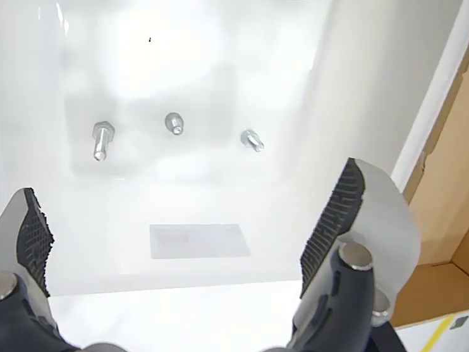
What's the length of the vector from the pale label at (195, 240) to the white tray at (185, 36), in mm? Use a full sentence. The estimated distance from the white tray at (185, 36) to the pale label at (195, 240) is 129 millimetres.
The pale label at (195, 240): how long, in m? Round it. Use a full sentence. The longest measurement of the pale label at (195, 240) is around 0.06 metres.
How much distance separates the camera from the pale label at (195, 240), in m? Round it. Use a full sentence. The estimated depth of the pale label at (195, 240) from the camera is 0.19 metres.
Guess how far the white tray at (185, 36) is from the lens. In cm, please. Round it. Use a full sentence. The distance from the camera to the white tray at (185, 36) is 19 centimetres.
